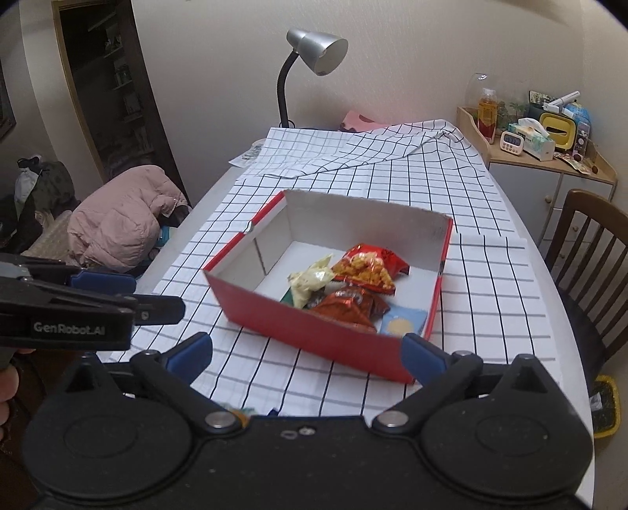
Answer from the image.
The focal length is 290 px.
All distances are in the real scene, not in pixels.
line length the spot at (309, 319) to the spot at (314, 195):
24 cm
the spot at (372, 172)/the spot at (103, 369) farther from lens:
the spot at (372, 172)
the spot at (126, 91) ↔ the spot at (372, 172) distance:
320 cm
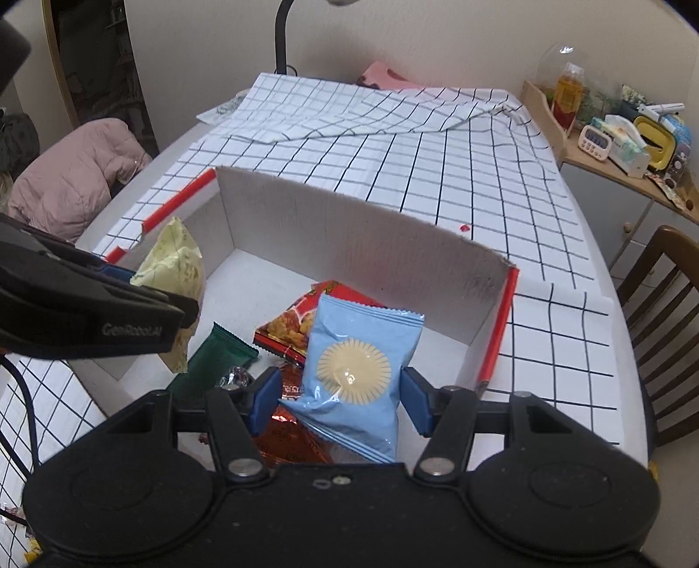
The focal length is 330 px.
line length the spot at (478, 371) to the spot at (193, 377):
22 cm
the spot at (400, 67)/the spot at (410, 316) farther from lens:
the spot at (400, 67)
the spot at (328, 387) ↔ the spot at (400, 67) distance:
91 cm
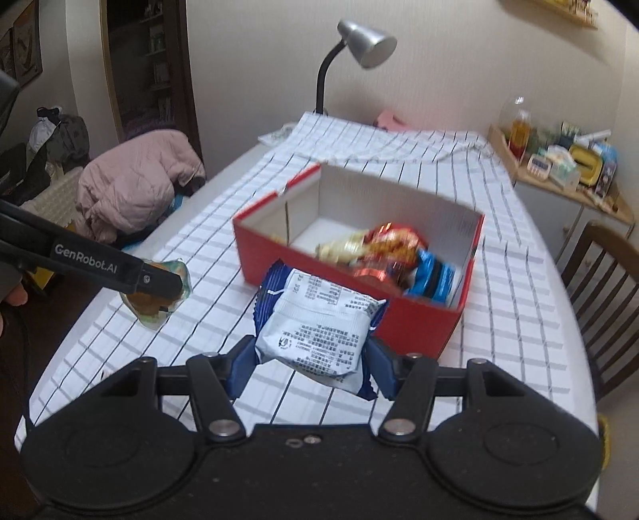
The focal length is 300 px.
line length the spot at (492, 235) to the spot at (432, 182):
23 cm
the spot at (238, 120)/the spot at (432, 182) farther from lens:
the spot at (238, 120)
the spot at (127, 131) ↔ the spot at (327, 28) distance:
299 cm
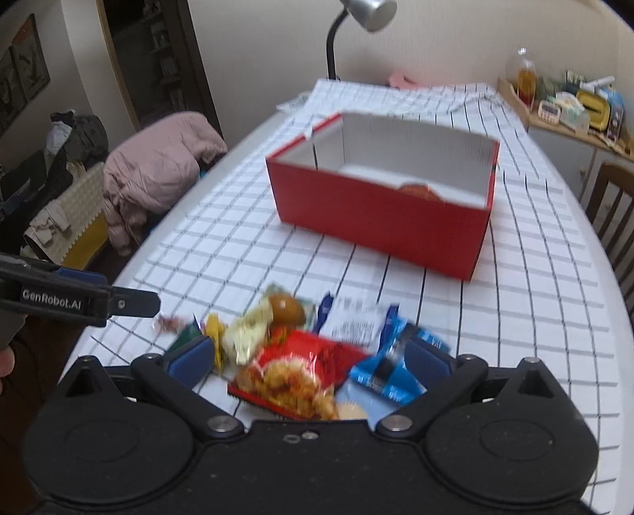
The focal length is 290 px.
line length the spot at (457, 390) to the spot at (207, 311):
33 cm
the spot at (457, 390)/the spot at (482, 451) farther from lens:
the spot at (457, 390)
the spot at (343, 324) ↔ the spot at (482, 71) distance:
114 cm
